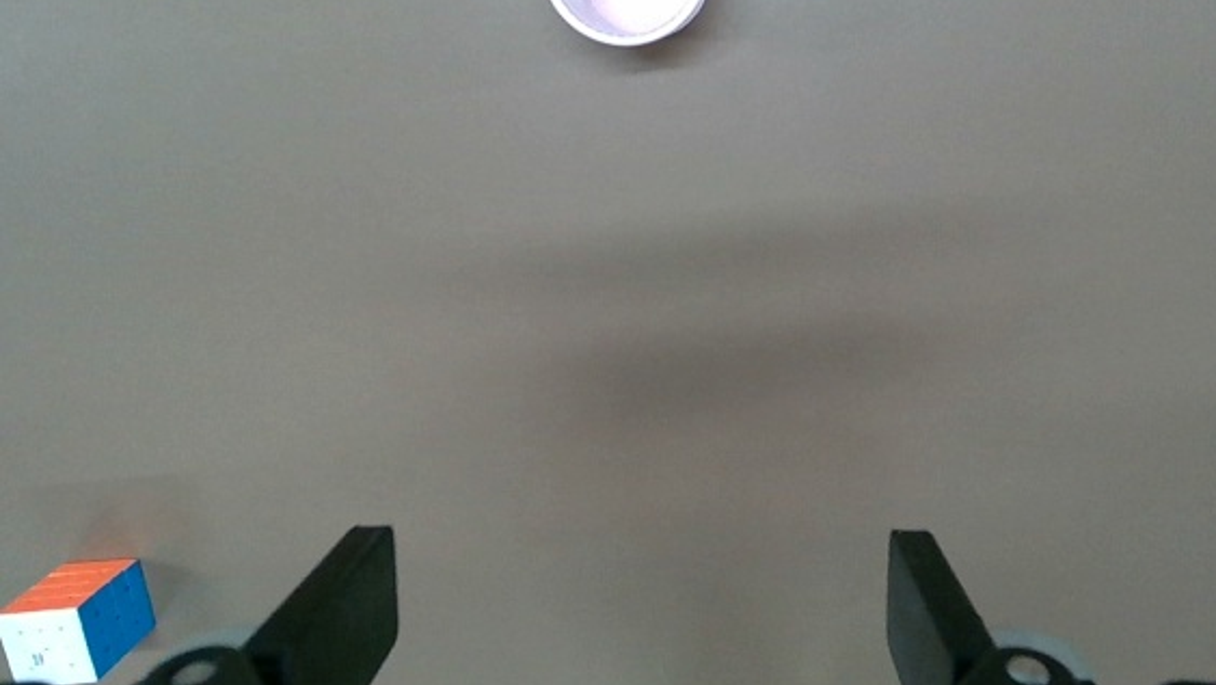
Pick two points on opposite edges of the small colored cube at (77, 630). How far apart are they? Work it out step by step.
True size ≈ 8.4 cm
Endpoints: (73, 562), (80, 681)
Size in pixels = √((80 − 73)² + (681 − 562)²) = 119 px
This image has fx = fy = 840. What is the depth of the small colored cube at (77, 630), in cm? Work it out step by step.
Distance = focal length × true size / size in pixels = 840 × 8.4 / 119 = 59.3 cm
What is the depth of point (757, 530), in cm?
60.5
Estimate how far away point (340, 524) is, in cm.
61.7
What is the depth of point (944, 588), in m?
0.127
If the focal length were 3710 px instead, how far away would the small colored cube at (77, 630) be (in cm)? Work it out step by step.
Distance = focal length × true size / size in pixels = 3710 × 8.4 / 119 = 261.9 cm
